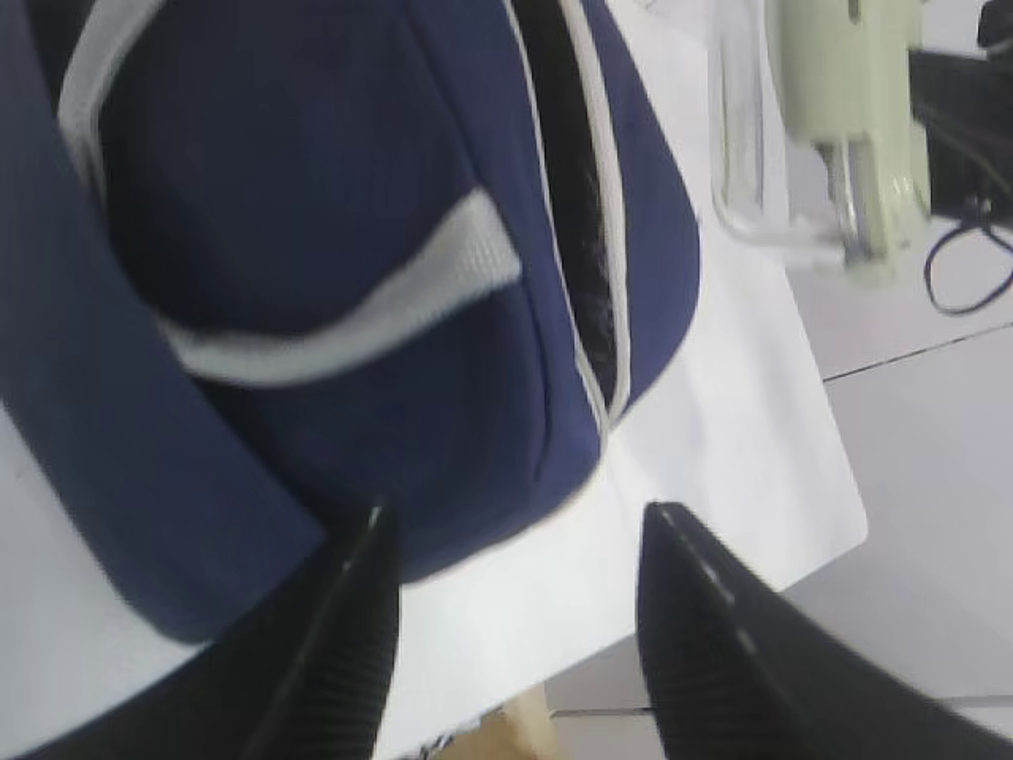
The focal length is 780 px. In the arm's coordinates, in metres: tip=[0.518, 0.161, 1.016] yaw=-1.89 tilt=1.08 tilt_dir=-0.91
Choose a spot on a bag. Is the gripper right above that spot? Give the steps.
Bag: pixel (318, 285)
Going straight down, the gripper lands at: (14, 648)
Error right in the picture: about -0.007 m (as if seen from straight overhead; perspective puts the point's pixel right of the landing spot)
Error up in the picture: about 0.069 m
Picture right, in the arm's axes = (cos(yaw), sin(yaw)) = (cos(-1.89), sin(-1.89)) = (-0.314, -0.949)
Picture up, in the arm's axes = (-sin(yaw), cos(yaw)) = (0.949, -0.314)
Move = error right * picture right + error up * picture up = -0.007 * (-0.314, -0.949) + 0.069 * (0.949, -0.314) = (0.068, -0.015) m
Goal = tip + move = (0.518, 0.161) + (0.068, -0.015) = (0.586, 0.146) m
Length of the move = sqrt(0.068^2 + (-0.015)^2) = 0.070 m
Lined up (within 0.02 m)? 0.070 >= 0.02, so no
